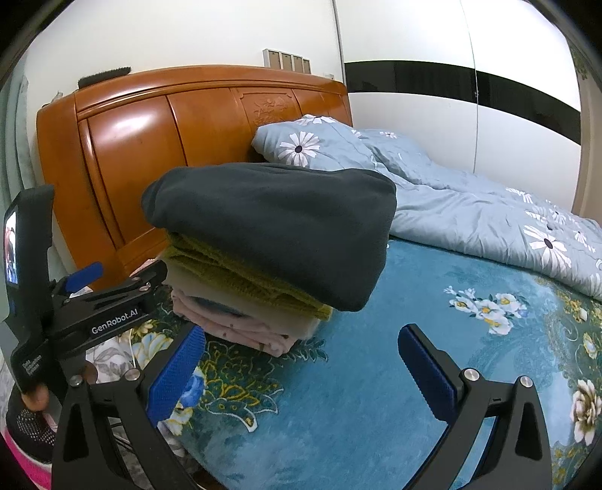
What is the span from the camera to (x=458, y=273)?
0.49 m

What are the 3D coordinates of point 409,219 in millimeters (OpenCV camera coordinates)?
(317, -117, 611)

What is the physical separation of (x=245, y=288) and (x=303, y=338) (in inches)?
4.59

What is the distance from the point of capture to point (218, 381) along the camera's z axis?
32.5cm

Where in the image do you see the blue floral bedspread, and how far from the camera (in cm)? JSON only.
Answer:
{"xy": [376, 377], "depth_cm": 31.5}

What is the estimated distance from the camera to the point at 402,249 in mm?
597

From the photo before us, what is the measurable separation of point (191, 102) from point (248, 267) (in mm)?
642

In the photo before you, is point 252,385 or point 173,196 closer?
point 173,196

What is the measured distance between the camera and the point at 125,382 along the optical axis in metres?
0.06

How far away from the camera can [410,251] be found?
58.5 cm

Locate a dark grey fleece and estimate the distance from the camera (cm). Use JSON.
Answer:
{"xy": [278, 227], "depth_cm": 23.8}

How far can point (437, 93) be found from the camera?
113.3 cm

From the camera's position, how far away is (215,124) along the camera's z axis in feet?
2.08

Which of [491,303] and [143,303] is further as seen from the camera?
[491,303]

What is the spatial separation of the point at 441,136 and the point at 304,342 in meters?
1.74

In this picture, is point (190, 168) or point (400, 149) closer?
point (190, 168)

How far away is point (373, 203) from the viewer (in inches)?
10.04

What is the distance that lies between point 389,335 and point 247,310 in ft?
0.83

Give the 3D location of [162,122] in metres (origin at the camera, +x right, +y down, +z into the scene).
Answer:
(-0.401, -0.400, 0.497)
